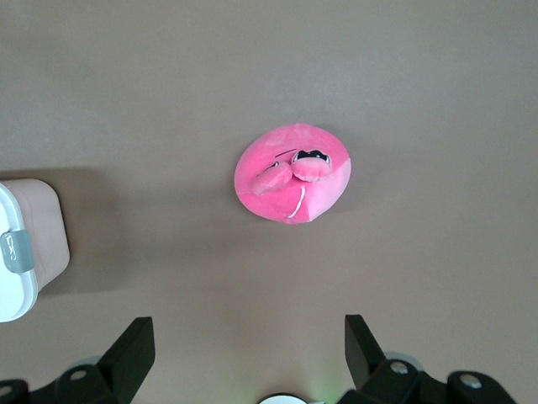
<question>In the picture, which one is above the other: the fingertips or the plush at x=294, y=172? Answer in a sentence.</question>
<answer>In the picture, the plush at x=294, y=172 is above the fingertips.</answer>
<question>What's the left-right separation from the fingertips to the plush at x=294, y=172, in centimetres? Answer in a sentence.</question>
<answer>To line the gripper up with the plush at x=294, y=172, it needs to move 4.5 cm to the right.</answer>
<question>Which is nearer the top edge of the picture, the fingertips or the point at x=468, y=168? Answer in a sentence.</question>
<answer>The point at x=468, y=168 is closer to the top edge than the fingertips.</answer>
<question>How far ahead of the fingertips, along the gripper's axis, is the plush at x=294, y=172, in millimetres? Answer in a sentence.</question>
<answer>To be level with the plush at x=294, y=172, the gripper must still advance 284 mm.</answer>
